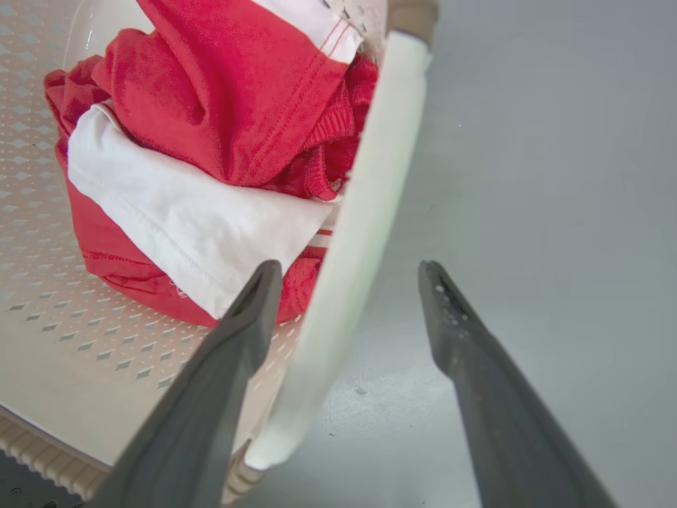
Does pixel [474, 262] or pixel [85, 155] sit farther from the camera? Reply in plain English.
The farther one is pixel [474, 262].
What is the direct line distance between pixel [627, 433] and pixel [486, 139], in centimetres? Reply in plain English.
I get 22.9 cm.
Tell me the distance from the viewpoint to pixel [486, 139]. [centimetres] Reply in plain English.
It's roughly 21.8 cm from the lens.
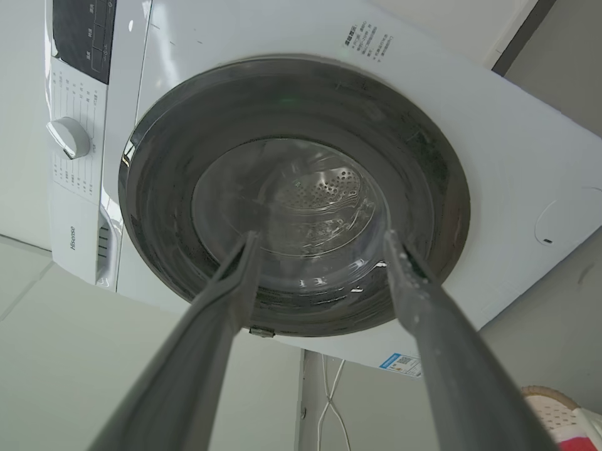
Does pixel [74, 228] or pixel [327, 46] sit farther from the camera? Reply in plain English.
The farther one is pixel [74, 228].
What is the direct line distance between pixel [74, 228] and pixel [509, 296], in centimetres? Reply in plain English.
I get 78.5 cm.
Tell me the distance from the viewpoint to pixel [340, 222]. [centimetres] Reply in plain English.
It's roughly 53.3 cm from the lens.
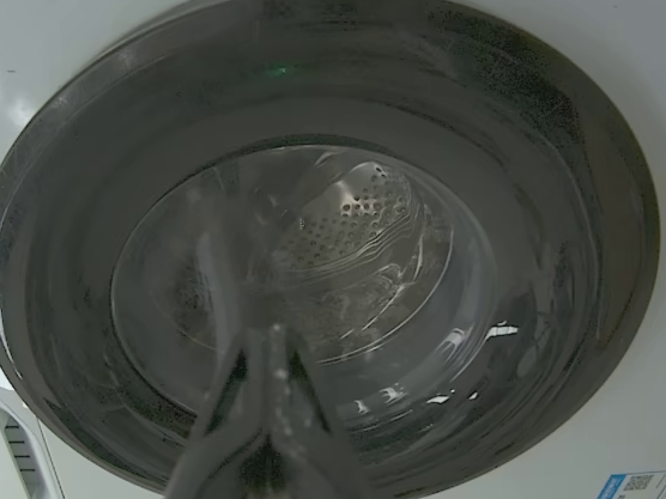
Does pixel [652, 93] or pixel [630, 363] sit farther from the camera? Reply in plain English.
The farther one is pixel [630, 363].
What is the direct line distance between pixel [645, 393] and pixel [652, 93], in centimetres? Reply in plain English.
I get 28.9 cm.
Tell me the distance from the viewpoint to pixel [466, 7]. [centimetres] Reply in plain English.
It's roughly 35.3 cm from the lens.
